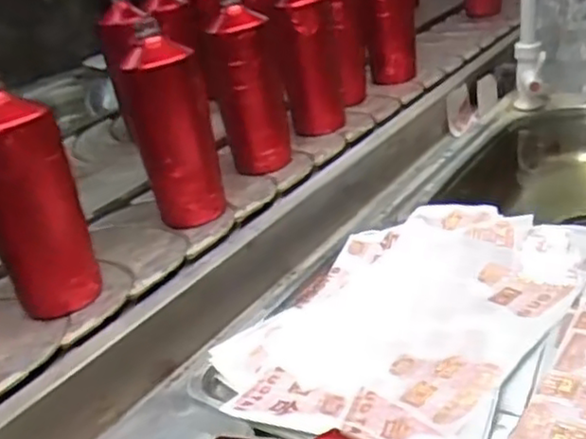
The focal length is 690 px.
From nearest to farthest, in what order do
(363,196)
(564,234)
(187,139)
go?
(564,234), (187,139), (363,196)

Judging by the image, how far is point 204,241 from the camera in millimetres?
724

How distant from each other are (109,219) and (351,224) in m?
0.287

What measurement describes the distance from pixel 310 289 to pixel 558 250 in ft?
0.729

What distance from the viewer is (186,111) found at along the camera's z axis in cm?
72.3

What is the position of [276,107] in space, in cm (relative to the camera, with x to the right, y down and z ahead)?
(-2.1, -14.5, 90.0)

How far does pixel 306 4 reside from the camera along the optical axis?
3.078ft

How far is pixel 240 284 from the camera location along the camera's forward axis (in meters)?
0.706

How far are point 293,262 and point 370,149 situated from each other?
18.7 cm

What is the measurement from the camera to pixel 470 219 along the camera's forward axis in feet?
2.176

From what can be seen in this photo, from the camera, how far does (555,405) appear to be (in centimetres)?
45.5

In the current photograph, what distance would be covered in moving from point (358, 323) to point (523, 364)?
14.0 centimetres

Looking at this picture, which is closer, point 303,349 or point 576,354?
point 576,354

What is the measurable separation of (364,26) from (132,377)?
72.1 centimetres

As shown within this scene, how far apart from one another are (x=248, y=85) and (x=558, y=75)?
0.596 meters

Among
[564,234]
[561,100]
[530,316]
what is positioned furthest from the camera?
[561,100]

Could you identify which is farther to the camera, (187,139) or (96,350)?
(187,139)

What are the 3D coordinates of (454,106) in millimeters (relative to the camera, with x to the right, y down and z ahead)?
(252, -176, 1076)

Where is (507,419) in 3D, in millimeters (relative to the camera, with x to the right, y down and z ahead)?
(141, 131, 454)

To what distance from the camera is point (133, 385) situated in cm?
59.4

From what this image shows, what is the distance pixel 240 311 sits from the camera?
705mm

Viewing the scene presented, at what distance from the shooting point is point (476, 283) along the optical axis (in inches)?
23.93

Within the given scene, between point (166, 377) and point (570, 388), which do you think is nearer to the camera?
point (570, 388)
